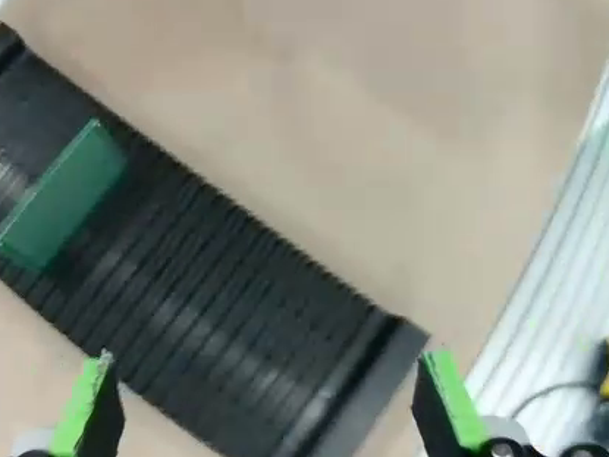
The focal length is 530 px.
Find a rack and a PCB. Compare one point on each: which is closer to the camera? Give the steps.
Rack: pixel (214, 300), depth ≈ 43.0 cm
PCB: pixel (59, 196), depth ≈ 38.8 cm
Depths: 38.8 < 43.0
Answer: PCB
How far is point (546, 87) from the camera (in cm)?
56.1
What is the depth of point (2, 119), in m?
0.444
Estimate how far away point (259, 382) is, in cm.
41.5
